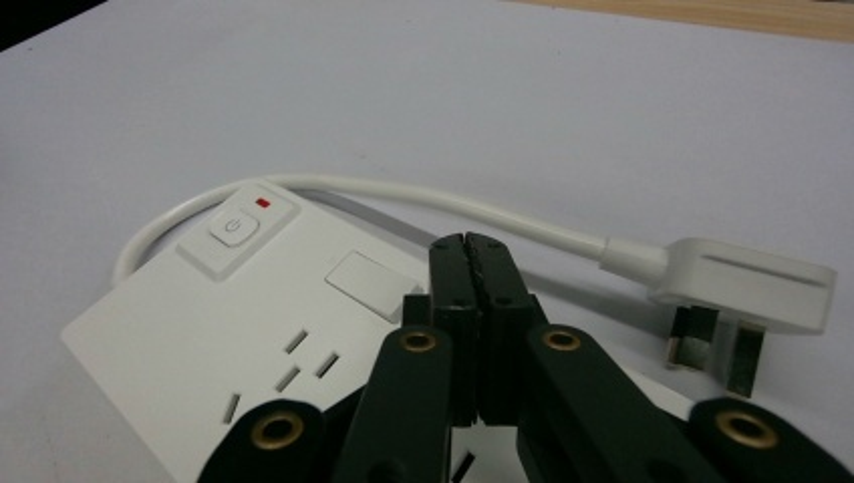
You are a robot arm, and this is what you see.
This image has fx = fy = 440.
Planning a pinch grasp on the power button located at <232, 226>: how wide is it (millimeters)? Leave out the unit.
12
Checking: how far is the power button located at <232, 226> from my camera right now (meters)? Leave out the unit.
0.153
